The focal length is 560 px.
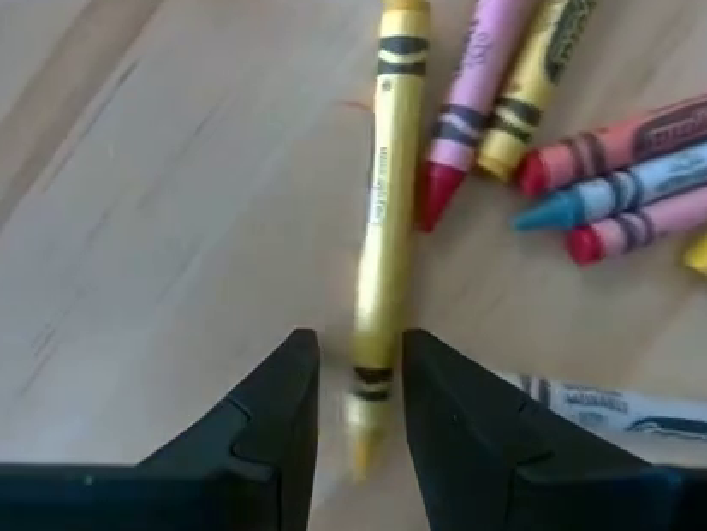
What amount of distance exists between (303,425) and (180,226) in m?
0.048

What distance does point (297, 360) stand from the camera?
0.088 meters

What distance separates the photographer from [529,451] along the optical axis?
0.206 ft

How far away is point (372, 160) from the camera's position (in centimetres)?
10.2

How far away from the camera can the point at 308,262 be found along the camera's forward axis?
10.7 cm

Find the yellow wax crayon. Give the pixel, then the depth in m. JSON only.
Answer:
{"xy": [382, 221], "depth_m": 0.103}

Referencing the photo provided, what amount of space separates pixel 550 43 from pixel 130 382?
0.101 meters

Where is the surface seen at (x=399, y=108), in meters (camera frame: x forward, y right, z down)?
(0.099, 0.008, -0.028)

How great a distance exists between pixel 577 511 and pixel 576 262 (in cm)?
7.6

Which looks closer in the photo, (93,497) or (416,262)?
(93,497)

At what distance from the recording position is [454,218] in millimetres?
111

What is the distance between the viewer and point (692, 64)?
0.380 feet

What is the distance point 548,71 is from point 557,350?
5.7cm

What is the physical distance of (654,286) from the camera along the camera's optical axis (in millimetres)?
123

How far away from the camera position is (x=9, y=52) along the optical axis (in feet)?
0.296

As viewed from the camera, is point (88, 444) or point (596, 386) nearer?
point (88, 444)

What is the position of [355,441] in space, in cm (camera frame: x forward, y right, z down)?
(11.3, 0.0, 3.6)
